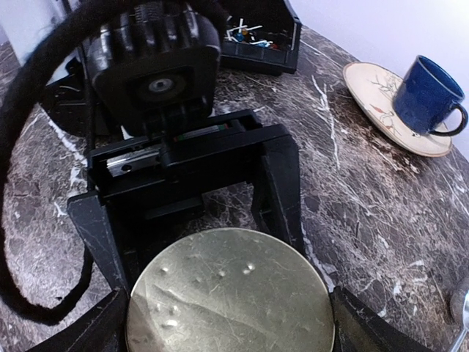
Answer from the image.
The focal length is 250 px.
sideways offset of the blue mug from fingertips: 25 cm to the right.
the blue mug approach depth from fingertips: 20 cm.
